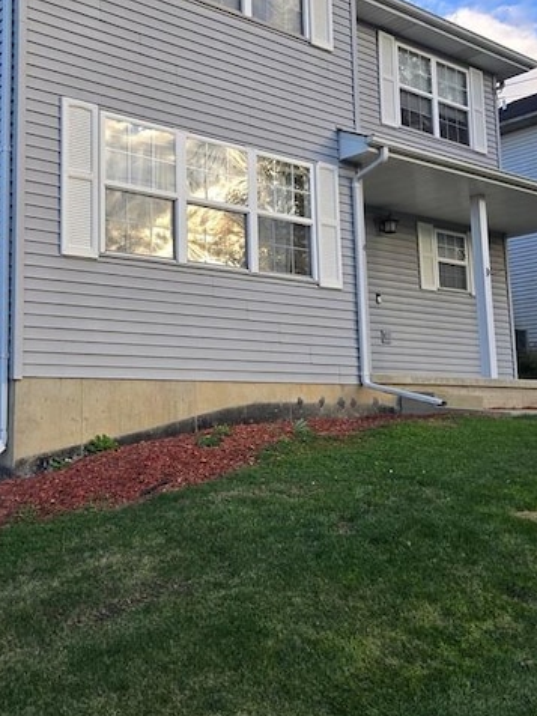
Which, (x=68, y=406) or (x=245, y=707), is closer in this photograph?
(x=245, y=707)

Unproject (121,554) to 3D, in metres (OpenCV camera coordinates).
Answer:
(-0.81, 1.07, 4.77)

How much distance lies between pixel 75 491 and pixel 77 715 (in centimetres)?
308

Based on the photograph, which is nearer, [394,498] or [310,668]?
[310,668]

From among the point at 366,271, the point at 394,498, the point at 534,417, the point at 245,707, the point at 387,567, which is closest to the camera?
the point at 245,707

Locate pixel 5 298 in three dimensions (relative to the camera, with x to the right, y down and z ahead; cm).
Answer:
(-222, -50, 720)

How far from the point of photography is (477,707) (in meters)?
3.09

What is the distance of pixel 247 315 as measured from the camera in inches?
357

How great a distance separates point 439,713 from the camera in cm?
307

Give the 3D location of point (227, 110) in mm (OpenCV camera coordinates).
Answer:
(-432, -2630, 9094)

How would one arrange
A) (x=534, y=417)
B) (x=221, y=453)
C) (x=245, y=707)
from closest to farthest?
(x=245, y=707)
(x=221, y=453)
(x=534, y=417)

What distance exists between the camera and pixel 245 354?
354 inches

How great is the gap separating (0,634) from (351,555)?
172 centimetres

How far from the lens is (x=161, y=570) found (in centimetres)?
448

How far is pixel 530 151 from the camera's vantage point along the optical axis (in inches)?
830

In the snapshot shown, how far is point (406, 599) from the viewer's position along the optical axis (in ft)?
13.0

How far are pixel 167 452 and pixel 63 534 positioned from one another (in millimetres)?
1884

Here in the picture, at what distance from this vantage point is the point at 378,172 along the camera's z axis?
10.7 metres

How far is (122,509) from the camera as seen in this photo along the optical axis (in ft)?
18.7

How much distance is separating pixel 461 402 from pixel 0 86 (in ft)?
20.6

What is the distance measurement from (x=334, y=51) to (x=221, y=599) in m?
7.98

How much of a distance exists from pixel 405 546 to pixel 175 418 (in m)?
3.98

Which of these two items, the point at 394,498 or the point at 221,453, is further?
the point at 221,453
